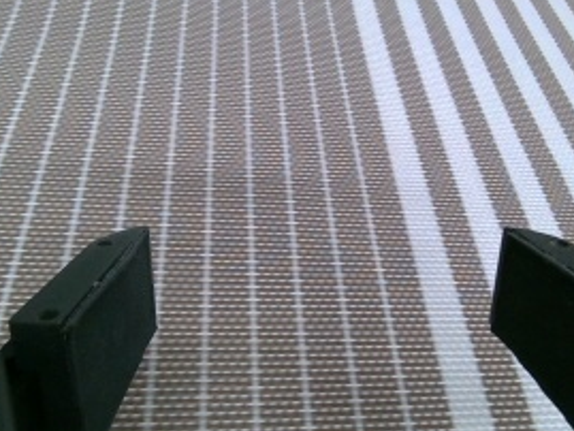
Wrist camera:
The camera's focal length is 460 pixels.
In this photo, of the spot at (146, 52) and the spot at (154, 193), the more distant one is the spot at (146, 52).
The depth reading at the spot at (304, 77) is 0.18 m.
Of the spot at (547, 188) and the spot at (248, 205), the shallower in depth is the spot at (248, 205).
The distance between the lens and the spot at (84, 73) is 0.17 m.
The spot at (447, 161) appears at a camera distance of 0.17 m.
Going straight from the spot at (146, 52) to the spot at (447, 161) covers 0.12 m.
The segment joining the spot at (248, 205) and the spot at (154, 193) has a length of 0.03 m.
